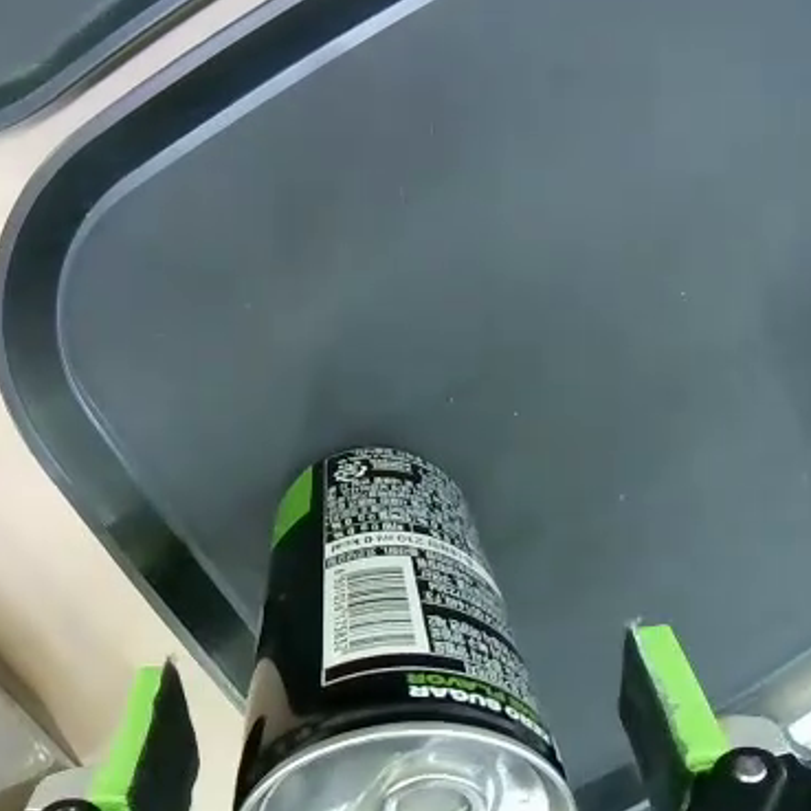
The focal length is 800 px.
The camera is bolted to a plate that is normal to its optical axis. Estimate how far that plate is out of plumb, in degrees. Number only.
72
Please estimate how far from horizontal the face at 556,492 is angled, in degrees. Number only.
0
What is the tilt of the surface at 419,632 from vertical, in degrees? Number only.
2
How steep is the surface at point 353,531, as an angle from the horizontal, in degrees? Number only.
87
